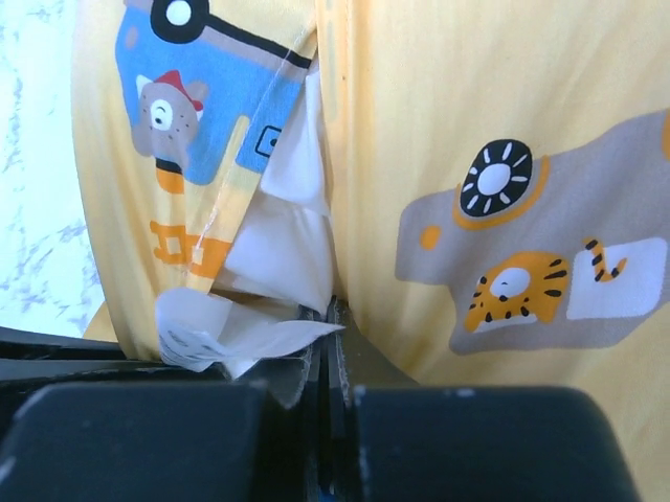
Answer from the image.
Depth of point (331, 38) from the viewer in cm?
12.0

How far is point (266, 219) away from point (331, 38) in cm?
5.8

What distance separates point (252, 240) from point (481, 186) in cm?
7.2

Give me the direct distance from point (477, 187) to point (441, 96). Measure in cm.
2.8

